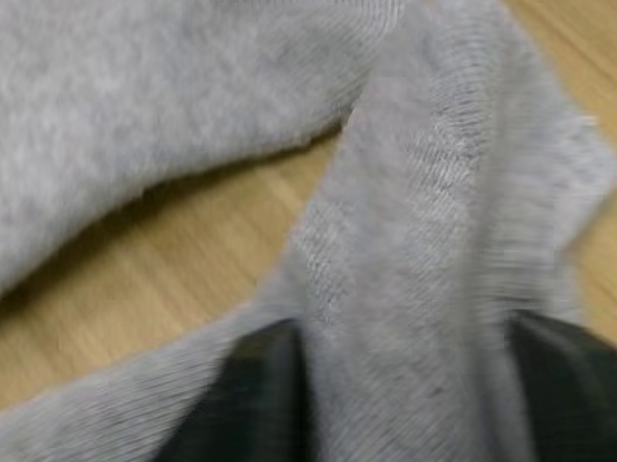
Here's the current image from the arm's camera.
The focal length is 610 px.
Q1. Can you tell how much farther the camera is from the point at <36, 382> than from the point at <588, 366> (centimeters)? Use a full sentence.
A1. The extra depth of the point at <36, 382> over the point at <588, 366> is 3.9 cm.

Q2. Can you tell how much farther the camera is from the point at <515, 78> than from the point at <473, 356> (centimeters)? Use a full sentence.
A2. The extra depth of the point at <515, 78> over the point at <473, 356> is 2.1 cm.

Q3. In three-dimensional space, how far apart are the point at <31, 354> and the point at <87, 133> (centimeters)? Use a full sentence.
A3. A string stretched from the point at <31, 354> to the point at <87, 133> would measure 4.2 cm.

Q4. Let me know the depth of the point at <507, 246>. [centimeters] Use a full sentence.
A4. The point at <507, 246> lies at roughly 10.0 cm from the camera.

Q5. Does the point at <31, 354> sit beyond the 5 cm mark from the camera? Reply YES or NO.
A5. YES

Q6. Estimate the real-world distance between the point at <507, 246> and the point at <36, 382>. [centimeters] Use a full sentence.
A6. The segment joining the point at <507, 246> and the point at <36, 382> has a length of 8.7 cm.

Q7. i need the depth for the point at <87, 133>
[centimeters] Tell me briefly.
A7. The depth of the point at <87, 133> is 11.8 cm.

